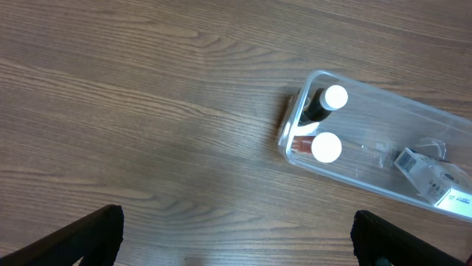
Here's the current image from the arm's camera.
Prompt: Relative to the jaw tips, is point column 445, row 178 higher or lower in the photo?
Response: Higher.

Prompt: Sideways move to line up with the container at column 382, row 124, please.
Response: 258 millimetres to the right.

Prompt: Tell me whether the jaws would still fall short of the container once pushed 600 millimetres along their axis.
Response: No.

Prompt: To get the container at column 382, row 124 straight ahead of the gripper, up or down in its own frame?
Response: Down.

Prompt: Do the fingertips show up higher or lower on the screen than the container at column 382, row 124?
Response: Lower.

